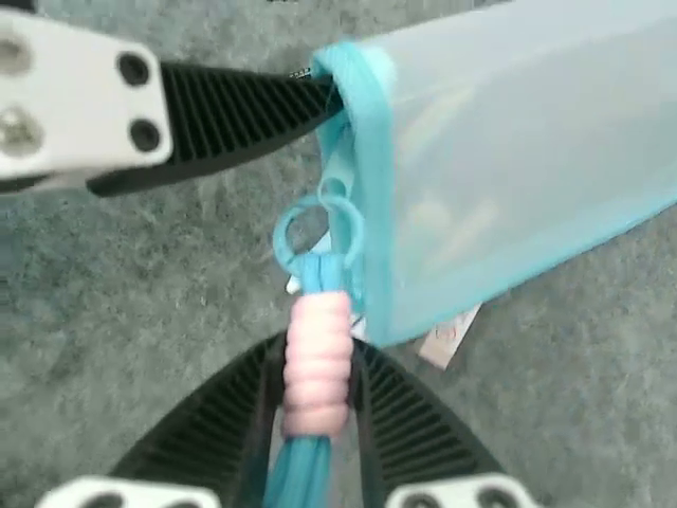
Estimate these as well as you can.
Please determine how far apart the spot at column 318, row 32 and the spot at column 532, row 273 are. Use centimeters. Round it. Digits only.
16
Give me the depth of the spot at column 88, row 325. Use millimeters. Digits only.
220
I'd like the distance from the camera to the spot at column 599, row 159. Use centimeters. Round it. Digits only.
25
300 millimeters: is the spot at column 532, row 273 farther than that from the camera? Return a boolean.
false
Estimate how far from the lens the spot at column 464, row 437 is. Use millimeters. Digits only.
90
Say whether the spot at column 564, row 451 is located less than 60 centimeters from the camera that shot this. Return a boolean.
true
